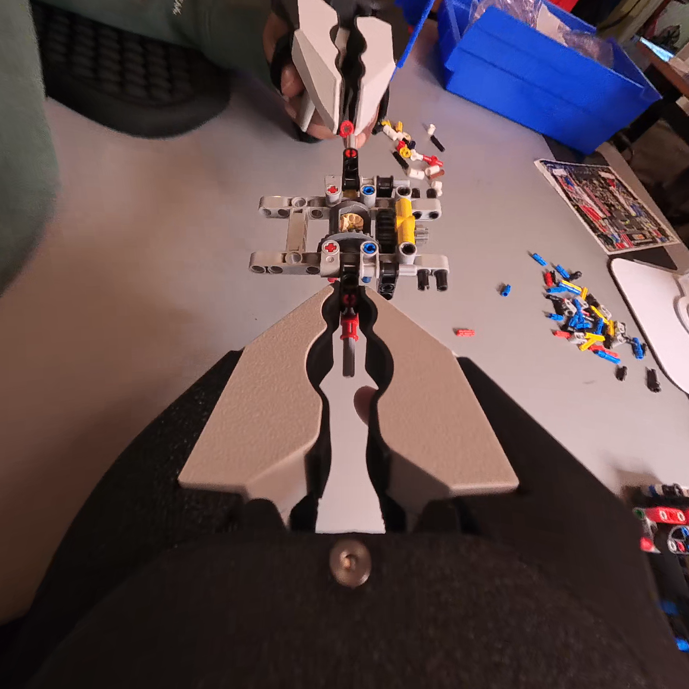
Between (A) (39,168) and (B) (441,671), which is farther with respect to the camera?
(A) (39,168)

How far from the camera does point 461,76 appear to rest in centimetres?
44.5

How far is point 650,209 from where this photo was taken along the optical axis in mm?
510

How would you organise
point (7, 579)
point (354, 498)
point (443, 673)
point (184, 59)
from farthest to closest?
point (184, 59) > point (354, 498) > point (7, 579) > point (443, 673)

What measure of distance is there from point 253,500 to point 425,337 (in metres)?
0.062

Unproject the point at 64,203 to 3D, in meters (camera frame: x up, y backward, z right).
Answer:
(0.088, -0.212, -0.171)

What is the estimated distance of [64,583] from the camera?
0.179 feet

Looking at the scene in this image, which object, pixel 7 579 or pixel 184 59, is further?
pixel 184 59

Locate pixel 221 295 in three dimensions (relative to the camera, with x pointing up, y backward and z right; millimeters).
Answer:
(32, -219, -76)

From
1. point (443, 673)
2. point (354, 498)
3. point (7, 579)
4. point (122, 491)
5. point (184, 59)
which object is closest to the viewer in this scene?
point (443, 673)

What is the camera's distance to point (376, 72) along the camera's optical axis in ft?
0.623

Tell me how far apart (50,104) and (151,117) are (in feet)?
0.225

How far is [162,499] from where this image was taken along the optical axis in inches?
2.53

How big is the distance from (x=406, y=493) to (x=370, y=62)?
230 millimetres

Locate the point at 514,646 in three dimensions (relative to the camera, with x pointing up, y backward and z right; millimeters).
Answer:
(-36, -45, 21)

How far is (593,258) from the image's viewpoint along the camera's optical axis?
384 mm

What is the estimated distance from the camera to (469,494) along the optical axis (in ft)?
0.211

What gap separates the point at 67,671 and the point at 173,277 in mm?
201

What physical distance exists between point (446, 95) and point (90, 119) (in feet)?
1.434

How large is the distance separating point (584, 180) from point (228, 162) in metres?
0.499

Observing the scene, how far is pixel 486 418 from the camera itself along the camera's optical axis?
77 millimetres

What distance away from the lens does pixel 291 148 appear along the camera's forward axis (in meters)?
0.304

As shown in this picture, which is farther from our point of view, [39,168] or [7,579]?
[39,168]
